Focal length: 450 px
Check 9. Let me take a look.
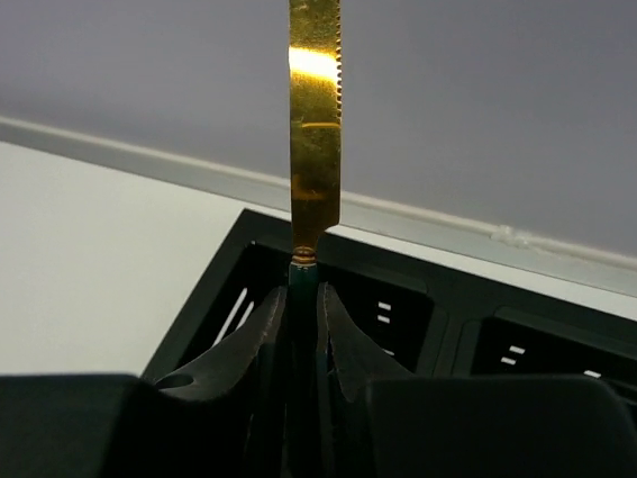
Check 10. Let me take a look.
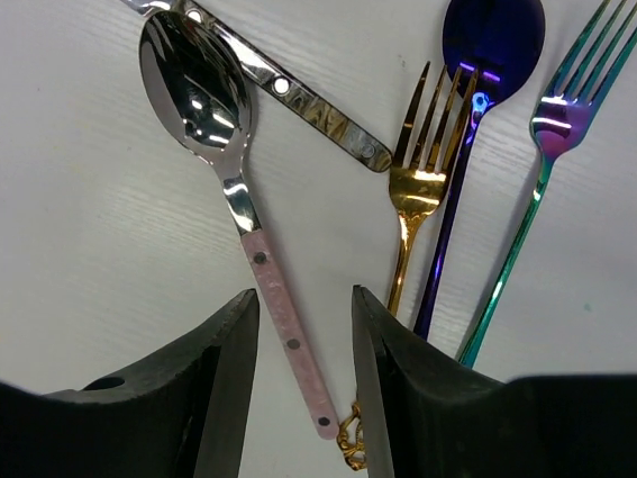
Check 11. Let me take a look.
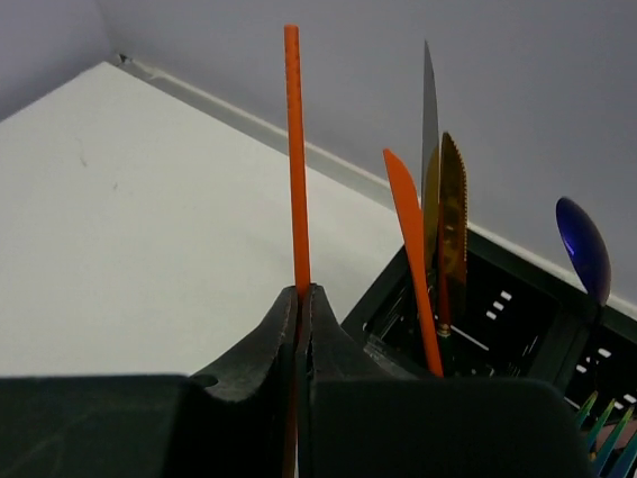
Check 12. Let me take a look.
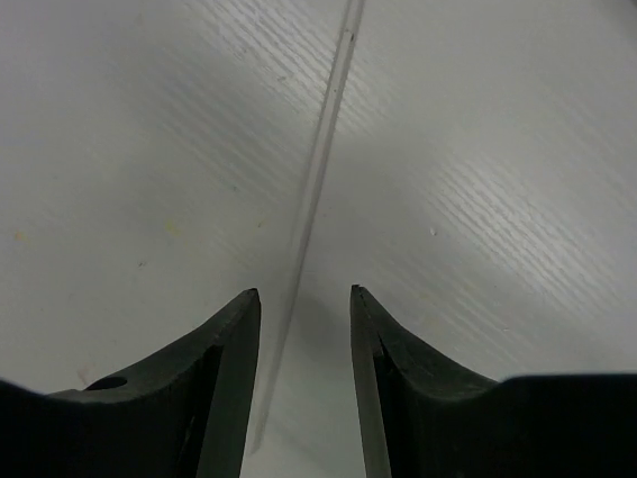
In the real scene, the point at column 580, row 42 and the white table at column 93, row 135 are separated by 19.5 centimeters, point to point.
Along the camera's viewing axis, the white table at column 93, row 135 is 18.6 centimeters out.
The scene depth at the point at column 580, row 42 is 16.2 centimeters.
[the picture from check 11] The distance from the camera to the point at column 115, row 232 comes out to 40.6 centimeters.
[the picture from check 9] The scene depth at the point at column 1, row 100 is 43.8 centimeters.
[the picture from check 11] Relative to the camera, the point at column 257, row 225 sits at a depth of 41.5 centimeters.
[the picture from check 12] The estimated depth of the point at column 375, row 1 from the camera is 16.6 centimeters.
